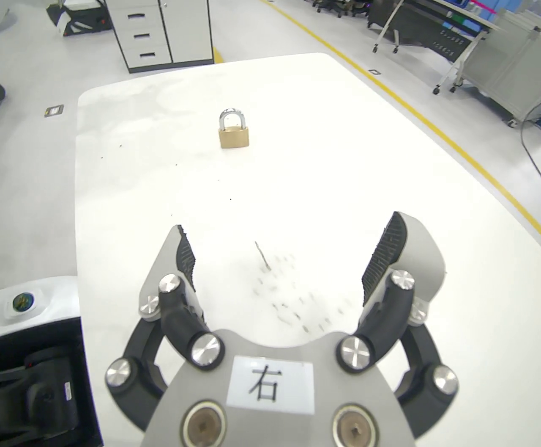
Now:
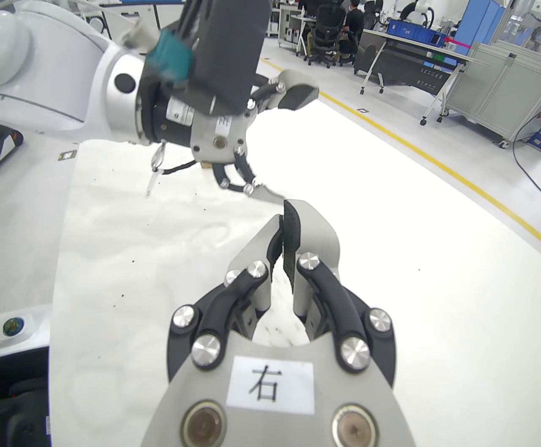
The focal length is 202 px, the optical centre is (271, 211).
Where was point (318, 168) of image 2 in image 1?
[348, 154]
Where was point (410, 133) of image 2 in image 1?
[421, 102]
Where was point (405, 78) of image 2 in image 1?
[423, 39]
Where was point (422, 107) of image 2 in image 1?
[437, 74]
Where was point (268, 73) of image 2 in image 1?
[271, 17]
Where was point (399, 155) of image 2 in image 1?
[430, 142]
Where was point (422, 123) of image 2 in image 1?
[434, 92]
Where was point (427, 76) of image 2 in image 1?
[446, 40]
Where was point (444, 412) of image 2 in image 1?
[460, 405]
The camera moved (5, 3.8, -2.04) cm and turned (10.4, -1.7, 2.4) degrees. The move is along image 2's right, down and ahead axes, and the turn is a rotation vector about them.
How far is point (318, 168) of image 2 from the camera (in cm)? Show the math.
Match in image 1: (348, 154)
Lens distortion: small
With the camera's turn undone = (348, 154) rotated by (-10.4, 1.7, -2.4) degrees = (350, 188)
Disparity in x = 350 - 318 = 32 px
Pixels from centre = 350 - 271 = 79 px
Depth = (focal length · move right - pixels from centre · move ahead) / disparity = (202 · 5 - 79 · (-2.04)) / 32 = (1010 - (-161.16)) / 32 = 1171.16 / 32 = 36.6 cm
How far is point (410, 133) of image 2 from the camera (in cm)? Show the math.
Match in image 1: (421, 102)
Lens distortion: too large to triangulate
Depth ≈ 208.3 cm
